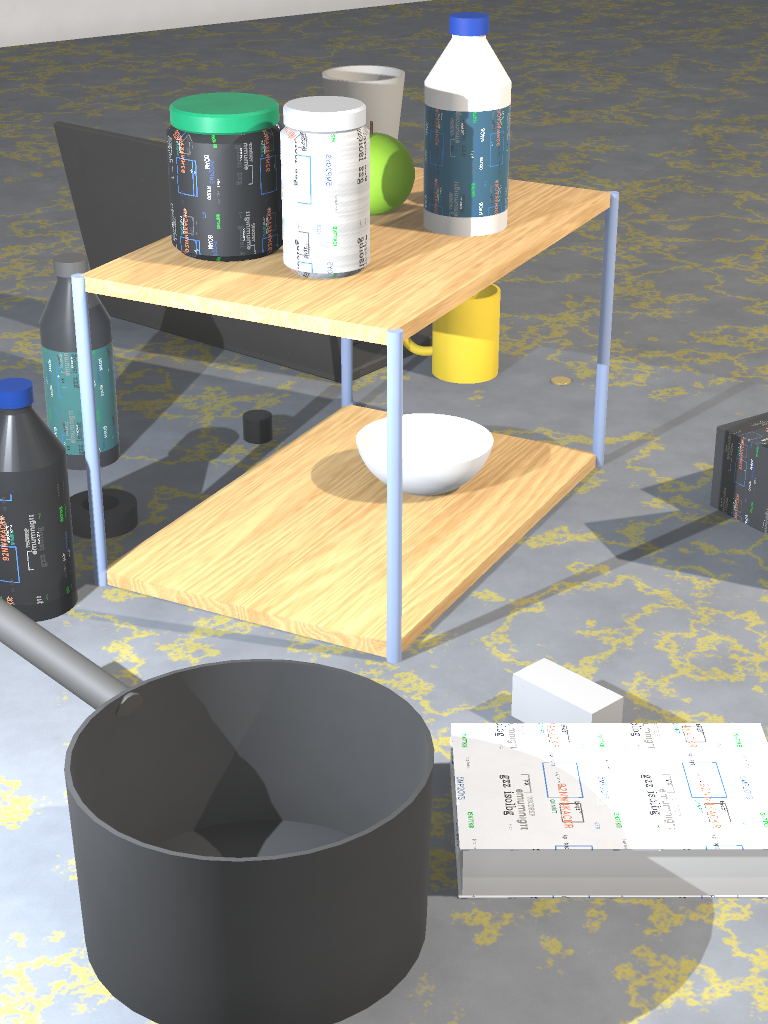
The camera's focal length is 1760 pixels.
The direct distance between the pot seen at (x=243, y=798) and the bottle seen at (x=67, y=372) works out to 58.5 cm.
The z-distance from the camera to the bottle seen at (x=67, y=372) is 154.7 cm.
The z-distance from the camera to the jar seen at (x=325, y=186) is 123.7 cm.
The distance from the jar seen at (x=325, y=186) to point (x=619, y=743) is 43.9 cm.
